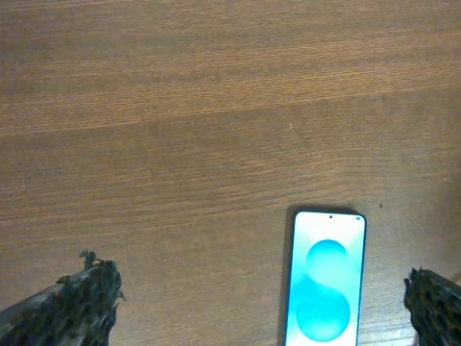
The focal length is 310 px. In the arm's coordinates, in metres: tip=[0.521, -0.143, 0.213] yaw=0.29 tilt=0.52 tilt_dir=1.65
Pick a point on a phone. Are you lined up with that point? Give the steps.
Phone: pixel (327, 255)
Spot straight below the gripper: (241, 217)
Error right in the image ≈ 0.088 m
Error up in the image ≈ -0.038 m
Image right, in the arm's axes = (cos(yaw), sin(yaw)) = (cos(0.29), sin(0.29)) = (0.958, 0.286)
Image up, in the arm's axes = (-sin(yaw), cos(yaw)) = (-0.286, 0.958)
Move = error right * image right + error up * image up = 0.088 * (0.958, 0.286) + (-0.038) * (-0.286, 0.958) = (0.095, -0.011) m
Goal = tip + move = (0.521, -0.143) + (0.095, -0.011) = (0.616, -0.154) m
Length of the move = sqrt(0.095^2 + (-0.011)^2) = 0.096 m
Lined up (within 0.02 m)? 0.096 >= 0.02, so no
